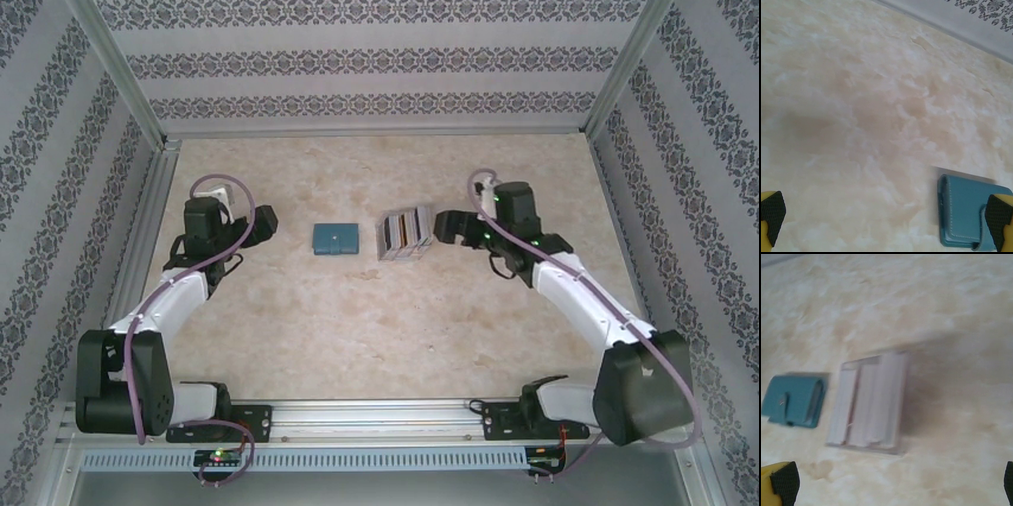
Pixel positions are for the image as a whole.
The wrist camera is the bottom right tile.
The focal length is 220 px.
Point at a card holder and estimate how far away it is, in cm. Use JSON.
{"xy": [794, 401], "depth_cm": 31.7}
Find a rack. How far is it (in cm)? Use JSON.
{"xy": [870, 404], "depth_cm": 20.7}
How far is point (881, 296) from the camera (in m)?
0.35
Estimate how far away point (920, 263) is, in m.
0.34
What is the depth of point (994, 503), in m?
0.20
